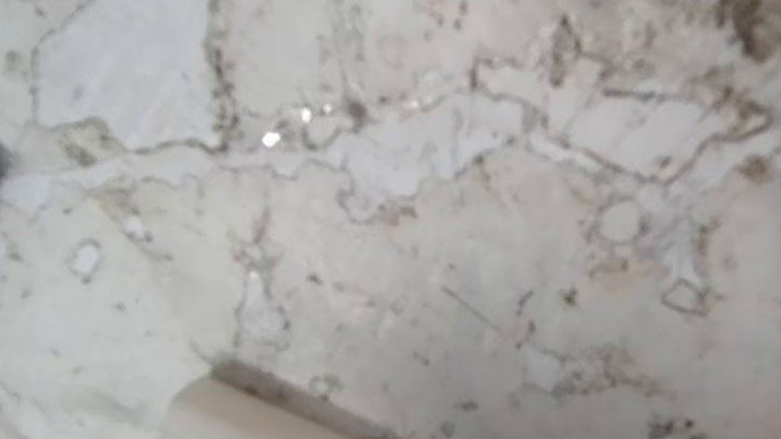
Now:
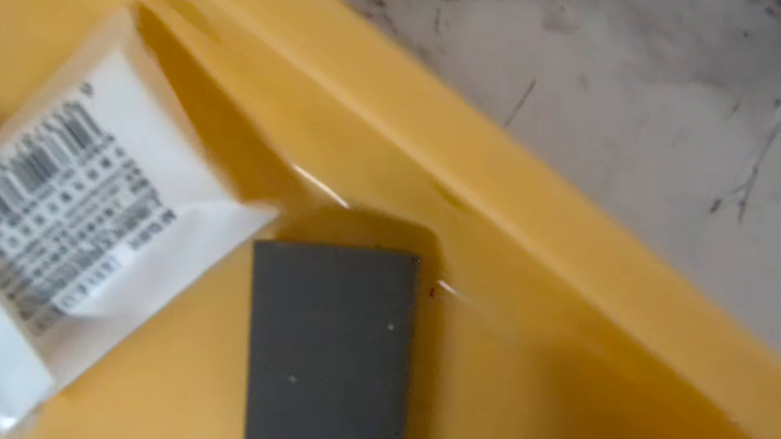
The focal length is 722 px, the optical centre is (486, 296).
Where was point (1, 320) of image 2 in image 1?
out of view
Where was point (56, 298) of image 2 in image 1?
out of view
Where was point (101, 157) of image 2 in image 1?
out of view
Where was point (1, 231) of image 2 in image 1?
out of view
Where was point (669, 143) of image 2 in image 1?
out of view
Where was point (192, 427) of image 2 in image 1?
out of view
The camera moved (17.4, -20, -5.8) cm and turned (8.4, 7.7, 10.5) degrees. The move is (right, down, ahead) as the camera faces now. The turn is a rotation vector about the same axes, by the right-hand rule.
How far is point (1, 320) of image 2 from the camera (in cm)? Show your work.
In image 1: out of view, so can't triangulate
Estimated depth: about 10.3 cm
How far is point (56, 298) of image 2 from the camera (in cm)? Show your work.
In image 1: out of view, so can't triangulate
Estimated depth: about 10.7 cm
